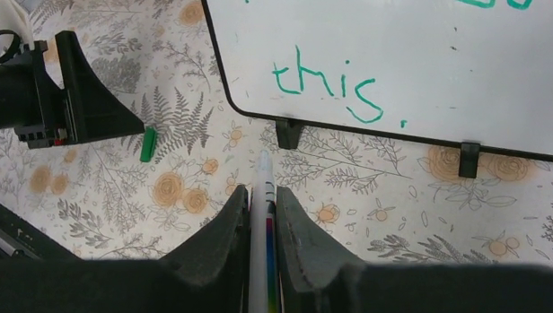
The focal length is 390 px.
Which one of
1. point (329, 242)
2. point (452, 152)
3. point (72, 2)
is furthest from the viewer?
point (72, 2)

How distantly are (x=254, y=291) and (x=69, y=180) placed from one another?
471 millimetres

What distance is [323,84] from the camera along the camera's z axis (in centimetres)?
32.8

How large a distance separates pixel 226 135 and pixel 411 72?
21.0 centimetres

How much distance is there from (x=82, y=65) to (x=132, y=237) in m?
0.192

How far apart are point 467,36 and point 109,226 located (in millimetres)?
403

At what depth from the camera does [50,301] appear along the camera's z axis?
32 millimetres

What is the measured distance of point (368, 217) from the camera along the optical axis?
0.341 m

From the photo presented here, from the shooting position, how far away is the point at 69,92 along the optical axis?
0.330 meters

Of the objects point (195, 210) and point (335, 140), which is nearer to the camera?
point (335, 140)

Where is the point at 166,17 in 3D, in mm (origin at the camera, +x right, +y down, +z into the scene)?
(-150, -189, 517)

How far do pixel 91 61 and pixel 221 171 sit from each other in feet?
0.969

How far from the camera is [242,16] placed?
1.063 ft

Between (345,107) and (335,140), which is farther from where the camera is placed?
(335,140)

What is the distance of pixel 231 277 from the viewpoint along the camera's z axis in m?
0.073

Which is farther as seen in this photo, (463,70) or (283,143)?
(283,143)

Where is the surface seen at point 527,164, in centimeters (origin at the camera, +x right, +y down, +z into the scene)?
(19.7, 0.6, 30.8)

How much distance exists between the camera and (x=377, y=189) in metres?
0.345

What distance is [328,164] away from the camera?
0.369 m

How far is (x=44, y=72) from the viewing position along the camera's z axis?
32.8 cm

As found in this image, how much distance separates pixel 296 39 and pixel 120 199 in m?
0.281

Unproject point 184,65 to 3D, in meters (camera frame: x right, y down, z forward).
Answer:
(-0.115, -0.114, 0.477)

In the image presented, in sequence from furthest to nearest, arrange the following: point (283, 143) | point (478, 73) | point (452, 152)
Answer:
point (283, 143) → point (452, 152) → point (478, 73)
